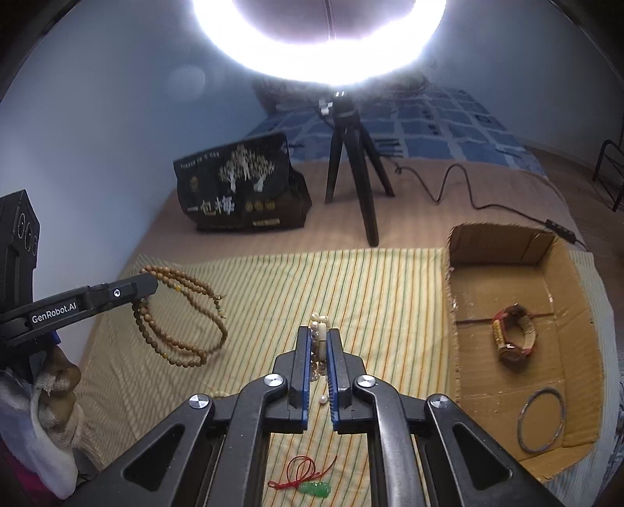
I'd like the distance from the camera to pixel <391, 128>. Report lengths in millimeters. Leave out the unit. 586
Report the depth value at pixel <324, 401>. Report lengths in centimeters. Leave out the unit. 20.9
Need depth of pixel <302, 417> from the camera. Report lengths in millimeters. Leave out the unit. 65
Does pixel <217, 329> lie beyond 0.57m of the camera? no
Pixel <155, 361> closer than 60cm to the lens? yes
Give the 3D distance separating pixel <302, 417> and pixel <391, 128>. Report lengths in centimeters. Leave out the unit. 73.1
